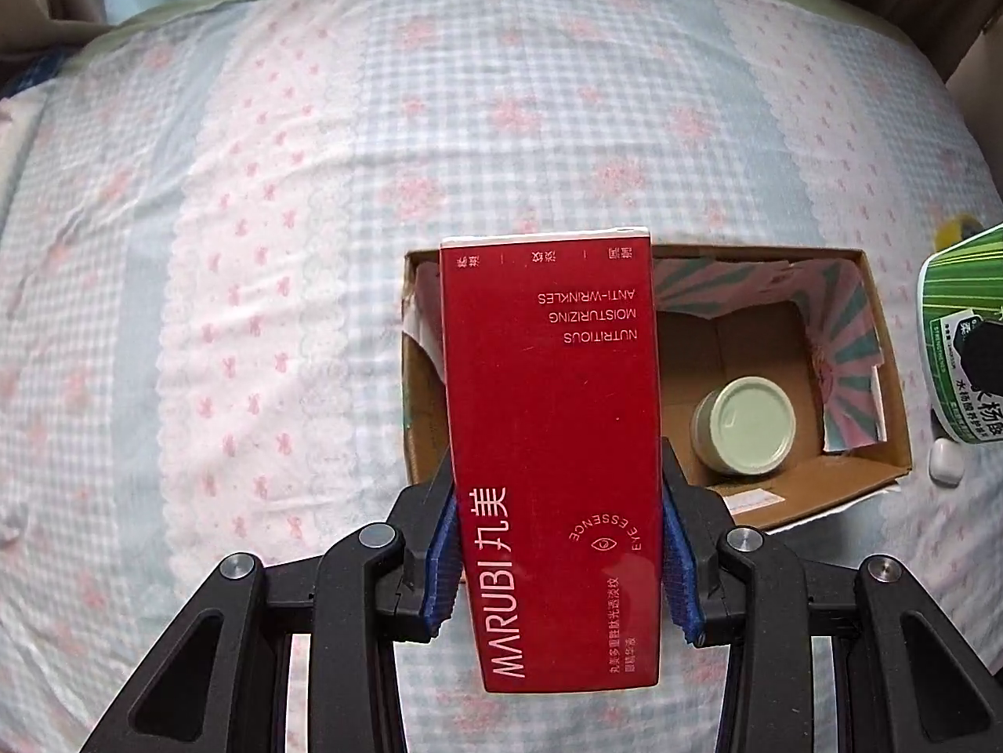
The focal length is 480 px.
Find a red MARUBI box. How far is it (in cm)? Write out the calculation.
Position in the image: (552, 350)
Edges: (453, 468), (660, 456)
Size in the image = sqrt((660 - 453)^2 + (468 - 456)^2) = 207 px
True size: about 3.8 cm
Distance = focal length * true size / size in the image = 480 * 3.8 / 207 = 8.8 cm
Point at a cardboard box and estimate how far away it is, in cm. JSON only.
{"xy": [760, 339], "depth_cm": 36.9}
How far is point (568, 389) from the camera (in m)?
0.086
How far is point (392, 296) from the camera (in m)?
0.337
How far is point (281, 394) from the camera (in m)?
0.301
